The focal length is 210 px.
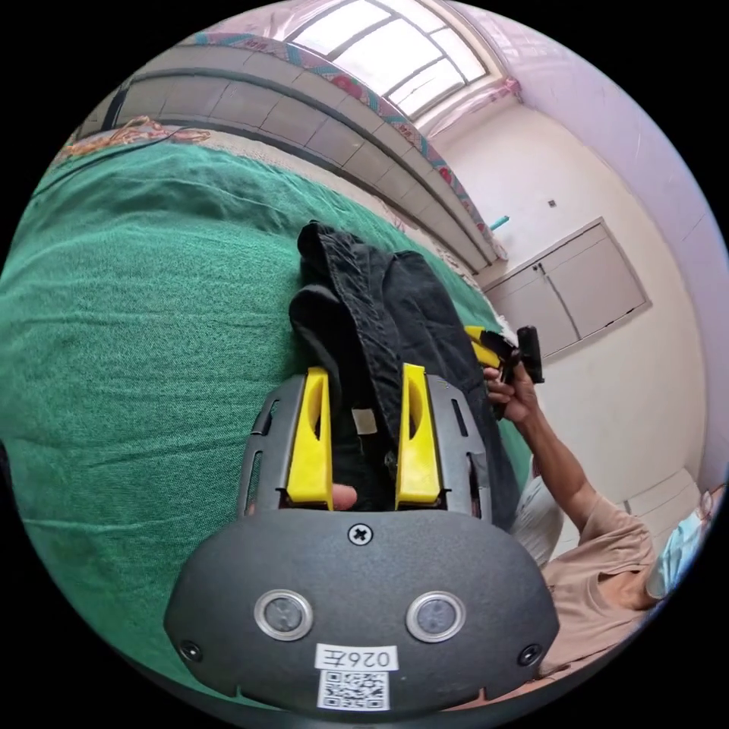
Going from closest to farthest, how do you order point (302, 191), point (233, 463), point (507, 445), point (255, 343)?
point (233, 463), point (255, 343), point (302, 191), point (507, 445)

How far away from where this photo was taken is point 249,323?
18.4cm

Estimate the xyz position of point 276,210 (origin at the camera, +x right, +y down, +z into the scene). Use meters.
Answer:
(-0.144, -0.257, 0.267)

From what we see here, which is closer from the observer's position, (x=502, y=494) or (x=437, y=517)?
(x=437, y=517)

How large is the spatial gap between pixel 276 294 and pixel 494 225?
3.094 meters

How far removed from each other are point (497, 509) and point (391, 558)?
41.4cm

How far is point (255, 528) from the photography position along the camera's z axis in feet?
0.145

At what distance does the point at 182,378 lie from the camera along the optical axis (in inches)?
5.00

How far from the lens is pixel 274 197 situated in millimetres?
267

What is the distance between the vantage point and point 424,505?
0.062 m

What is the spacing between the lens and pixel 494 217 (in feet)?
6.996

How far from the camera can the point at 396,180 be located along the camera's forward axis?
104.4 cm

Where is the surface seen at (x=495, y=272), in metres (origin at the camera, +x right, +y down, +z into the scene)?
(1.721, -1.323, 2.384)

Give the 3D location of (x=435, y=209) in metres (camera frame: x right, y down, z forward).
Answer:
(0.545, -1.281, 1.366)

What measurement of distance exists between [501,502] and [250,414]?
1.499 ft

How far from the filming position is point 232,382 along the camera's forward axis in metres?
0.155

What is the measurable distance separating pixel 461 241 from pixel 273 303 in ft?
7.605

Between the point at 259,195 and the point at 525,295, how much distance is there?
2.970m

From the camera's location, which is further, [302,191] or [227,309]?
[302,191]

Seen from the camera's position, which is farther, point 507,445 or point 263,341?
point 507,445

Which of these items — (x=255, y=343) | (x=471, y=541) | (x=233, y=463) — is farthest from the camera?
(x=255, y=343)

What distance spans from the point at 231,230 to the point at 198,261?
0.082 metres

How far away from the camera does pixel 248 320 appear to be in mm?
184
